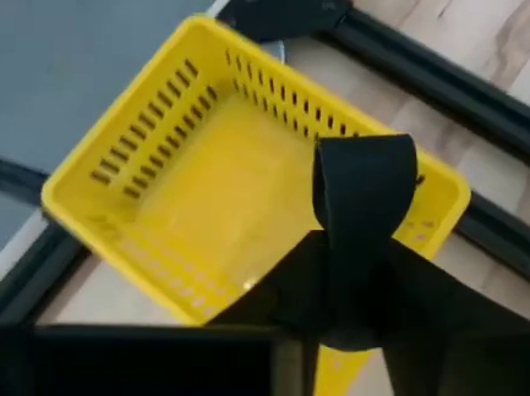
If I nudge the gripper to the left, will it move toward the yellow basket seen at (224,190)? Yep
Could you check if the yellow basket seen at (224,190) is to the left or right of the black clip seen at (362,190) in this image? left
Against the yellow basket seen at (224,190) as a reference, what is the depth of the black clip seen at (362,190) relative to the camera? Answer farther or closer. closer
